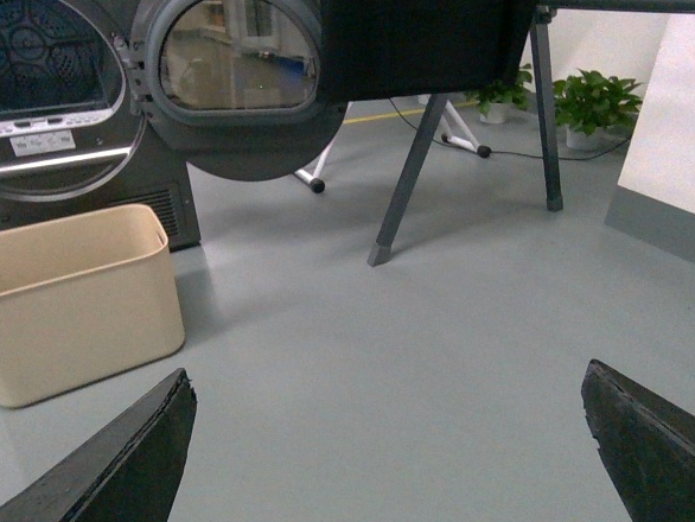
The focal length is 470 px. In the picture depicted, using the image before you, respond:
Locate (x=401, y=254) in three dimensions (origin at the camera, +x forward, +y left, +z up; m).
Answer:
(1.269, -0.144, 0.017)

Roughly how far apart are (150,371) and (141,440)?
89.6cm

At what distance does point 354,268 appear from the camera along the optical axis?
121.0 centimetres

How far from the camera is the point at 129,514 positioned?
0.07m

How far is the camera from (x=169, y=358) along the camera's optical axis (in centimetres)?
92.1

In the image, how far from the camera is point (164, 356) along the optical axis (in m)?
0.92

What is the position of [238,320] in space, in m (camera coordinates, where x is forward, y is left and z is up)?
(1.028, 0.237, -0.131)

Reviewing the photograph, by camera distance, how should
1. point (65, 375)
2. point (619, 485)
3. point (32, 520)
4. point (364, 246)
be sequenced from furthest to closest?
point (364, 246) > point (65, 375) > point (619, 485) > point (32, 520)

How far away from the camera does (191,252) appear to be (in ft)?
4.20

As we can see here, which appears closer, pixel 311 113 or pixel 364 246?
pixel 311 113

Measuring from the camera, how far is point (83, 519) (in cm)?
6.3

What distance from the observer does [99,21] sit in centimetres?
90.3

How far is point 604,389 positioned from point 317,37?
954mm

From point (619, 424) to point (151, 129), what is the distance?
112.2 centimetres

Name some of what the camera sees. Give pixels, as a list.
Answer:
- hamper [64,300]

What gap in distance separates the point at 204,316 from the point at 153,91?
1.564 feet

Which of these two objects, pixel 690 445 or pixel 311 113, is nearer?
pixel 690 445

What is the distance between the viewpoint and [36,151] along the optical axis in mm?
976
